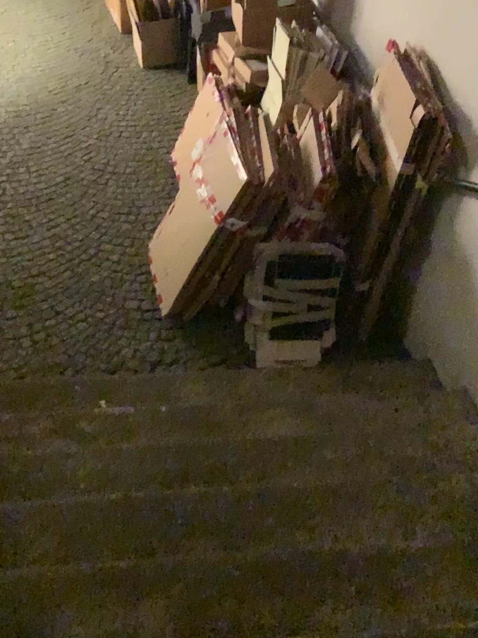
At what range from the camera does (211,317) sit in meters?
4.08

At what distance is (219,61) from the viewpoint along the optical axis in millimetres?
4885

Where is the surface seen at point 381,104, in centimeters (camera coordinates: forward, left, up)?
(347, -60, 90)

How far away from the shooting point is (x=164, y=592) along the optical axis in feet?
7.03

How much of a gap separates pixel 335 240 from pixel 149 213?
4.28 feet

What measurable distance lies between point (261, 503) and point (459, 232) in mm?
1428

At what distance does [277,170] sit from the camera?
143 inches

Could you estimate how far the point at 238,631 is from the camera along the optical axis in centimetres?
203

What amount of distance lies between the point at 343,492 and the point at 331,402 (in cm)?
74

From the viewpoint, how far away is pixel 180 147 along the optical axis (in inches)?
161

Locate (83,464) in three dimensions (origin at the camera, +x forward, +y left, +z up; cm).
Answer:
(282, 53, -50)

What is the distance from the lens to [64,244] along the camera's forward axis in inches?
174

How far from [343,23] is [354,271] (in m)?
1.45

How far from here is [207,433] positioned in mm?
3070

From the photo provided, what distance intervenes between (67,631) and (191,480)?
2.61 ft

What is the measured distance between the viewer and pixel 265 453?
289 centimetres

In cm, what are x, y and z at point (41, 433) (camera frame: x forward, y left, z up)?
(305, 74, -43)
